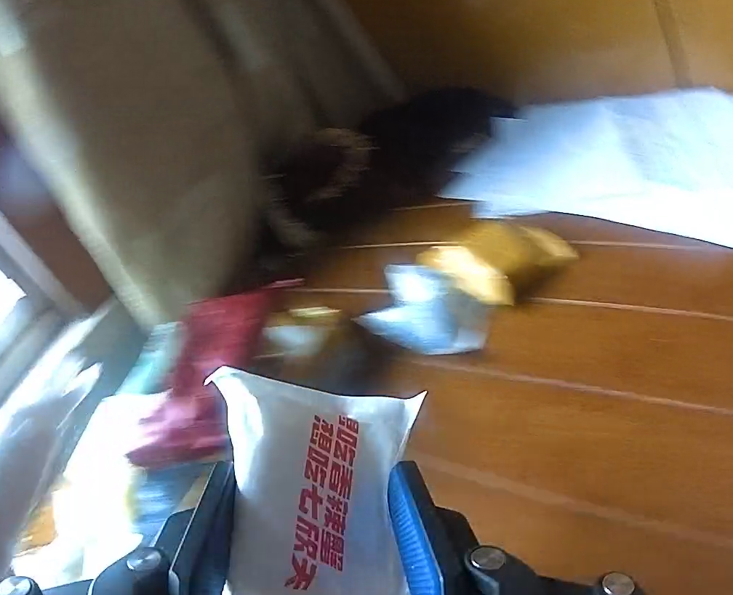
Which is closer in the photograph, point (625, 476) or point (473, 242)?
point (625, 476)

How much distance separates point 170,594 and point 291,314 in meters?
0.246

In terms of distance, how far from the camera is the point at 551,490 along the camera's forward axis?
0.181 meters

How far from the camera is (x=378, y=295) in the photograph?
1.190 feet

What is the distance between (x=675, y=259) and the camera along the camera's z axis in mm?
245

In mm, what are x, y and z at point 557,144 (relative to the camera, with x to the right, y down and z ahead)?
(199, -162, 416)

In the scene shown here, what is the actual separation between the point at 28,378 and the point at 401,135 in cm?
52.1

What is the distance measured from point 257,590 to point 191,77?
0.436 m

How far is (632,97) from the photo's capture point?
0.414 m

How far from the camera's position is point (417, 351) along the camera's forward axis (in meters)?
0.290

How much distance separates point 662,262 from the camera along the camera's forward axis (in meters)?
0.249

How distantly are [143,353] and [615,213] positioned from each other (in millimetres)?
457

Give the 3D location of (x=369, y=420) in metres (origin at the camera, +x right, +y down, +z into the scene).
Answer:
(0.001, 0.035, 0.126)

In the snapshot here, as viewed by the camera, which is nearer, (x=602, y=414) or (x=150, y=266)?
(x=602, y=414)

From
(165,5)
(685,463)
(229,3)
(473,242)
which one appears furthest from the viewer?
(229,3)

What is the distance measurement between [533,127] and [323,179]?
0.251 meters

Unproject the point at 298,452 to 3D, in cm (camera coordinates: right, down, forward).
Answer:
(-1.8, 4.1, 11.3)

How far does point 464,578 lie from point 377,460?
5.3cm

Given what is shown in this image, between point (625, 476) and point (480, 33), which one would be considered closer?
point (625, 476)

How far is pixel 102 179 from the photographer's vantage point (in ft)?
1.058

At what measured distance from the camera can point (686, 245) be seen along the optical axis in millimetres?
249

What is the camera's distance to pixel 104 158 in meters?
0.320

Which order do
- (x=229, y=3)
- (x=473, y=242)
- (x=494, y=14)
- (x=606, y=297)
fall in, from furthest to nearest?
(x=494, y=14)
(x=229, y=3)
(x=473, y=242)
(x=606, y=297)
